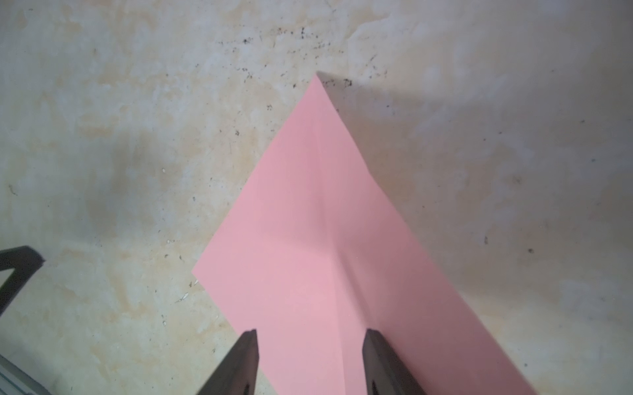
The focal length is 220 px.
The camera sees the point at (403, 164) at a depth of 14 centimetres.
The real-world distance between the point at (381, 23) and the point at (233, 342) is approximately 25 centimetres.
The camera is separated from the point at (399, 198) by 14 centimetres.
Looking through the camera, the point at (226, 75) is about 18 centimetres away.
